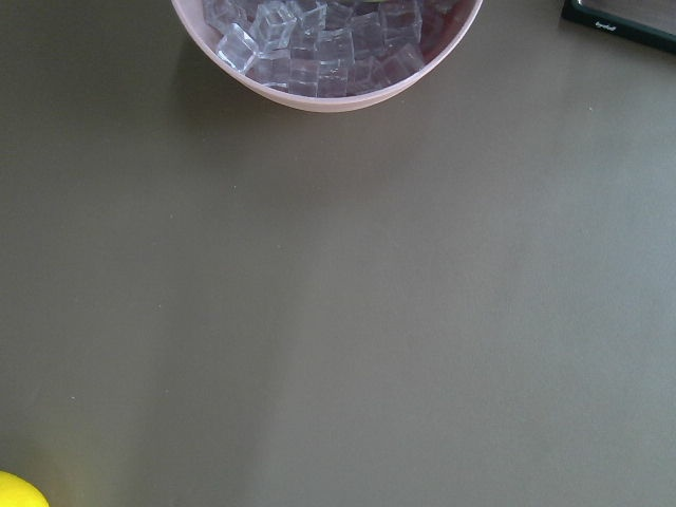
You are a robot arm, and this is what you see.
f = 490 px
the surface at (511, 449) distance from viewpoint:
14.6 in.
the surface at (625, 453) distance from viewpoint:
14.6 in.
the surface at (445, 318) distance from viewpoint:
14.8 in.
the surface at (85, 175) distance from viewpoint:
14.9 in.
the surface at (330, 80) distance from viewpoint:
13.0 in.
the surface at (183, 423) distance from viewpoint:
14.6 in.
